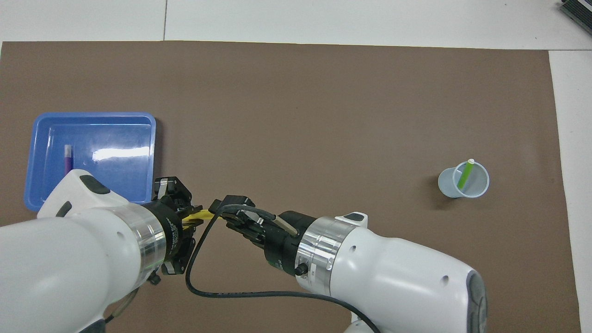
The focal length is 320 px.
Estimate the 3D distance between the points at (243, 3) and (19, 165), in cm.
78.1
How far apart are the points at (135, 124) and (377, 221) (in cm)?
72.0
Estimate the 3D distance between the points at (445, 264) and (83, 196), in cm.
34.5
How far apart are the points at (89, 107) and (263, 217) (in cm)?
76.8
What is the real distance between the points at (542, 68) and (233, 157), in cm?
93.9
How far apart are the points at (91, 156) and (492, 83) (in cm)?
116.4
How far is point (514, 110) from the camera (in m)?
0.910
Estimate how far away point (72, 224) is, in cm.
23.9
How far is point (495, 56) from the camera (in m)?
0.935
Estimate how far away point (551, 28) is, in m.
0.954
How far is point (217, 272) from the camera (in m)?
0.839
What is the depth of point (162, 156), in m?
0.880
